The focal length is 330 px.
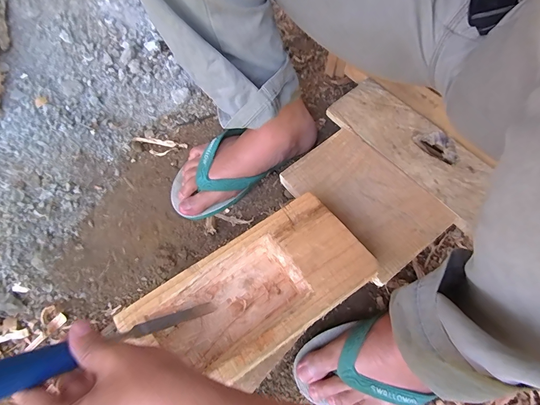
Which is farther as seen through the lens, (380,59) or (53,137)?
(53,137)

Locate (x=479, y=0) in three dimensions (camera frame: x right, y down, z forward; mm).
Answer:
(180, -174, 282)

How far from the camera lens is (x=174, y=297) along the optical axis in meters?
0.35

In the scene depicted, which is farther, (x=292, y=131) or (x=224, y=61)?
(x=292, y=131)

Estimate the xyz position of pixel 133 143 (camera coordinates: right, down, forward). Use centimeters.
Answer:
(-21.8, -9.4, 52.4)

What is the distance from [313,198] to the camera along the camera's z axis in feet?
1.26

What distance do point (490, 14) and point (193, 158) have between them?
0.39 meters

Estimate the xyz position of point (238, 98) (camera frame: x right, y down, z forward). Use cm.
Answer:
(-3.6, -12.2, 38.4)

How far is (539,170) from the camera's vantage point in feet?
0.33

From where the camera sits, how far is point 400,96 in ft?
1.67

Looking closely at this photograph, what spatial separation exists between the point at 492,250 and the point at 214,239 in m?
0.38

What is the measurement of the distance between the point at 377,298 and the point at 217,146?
314 mm

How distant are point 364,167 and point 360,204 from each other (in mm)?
57

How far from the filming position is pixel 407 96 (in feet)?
1.66

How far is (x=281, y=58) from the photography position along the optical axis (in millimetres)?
403

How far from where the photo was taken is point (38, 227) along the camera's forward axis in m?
0.45

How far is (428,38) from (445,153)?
0.17 m

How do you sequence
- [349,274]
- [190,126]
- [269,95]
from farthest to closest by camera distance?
[190,126] > [269,95] > [349,274]

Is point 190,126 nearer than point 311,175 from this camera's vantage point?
No

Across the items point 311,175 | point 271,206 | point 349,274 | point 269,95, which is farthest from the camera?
point 271,206

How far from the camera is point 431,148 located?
0.47 metres

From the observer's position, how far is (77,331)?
0.25 meters

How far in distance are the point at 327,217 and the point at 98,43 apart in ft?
1.66
